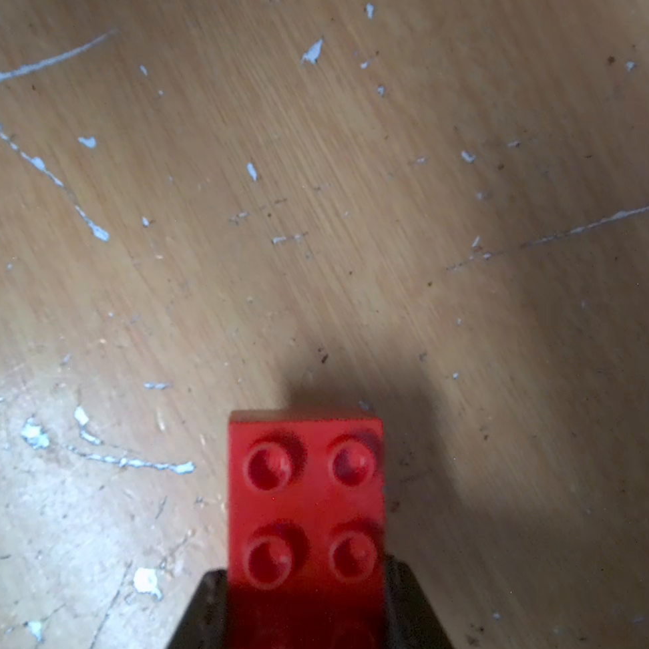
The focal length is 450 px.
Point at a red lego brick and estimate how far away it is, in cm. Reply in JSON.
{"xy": [306, 468], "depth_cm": 8.4}
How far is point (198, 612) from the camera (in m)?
0.08
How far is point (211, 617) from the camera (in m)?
0.08
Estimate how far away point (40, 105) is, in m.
0.13
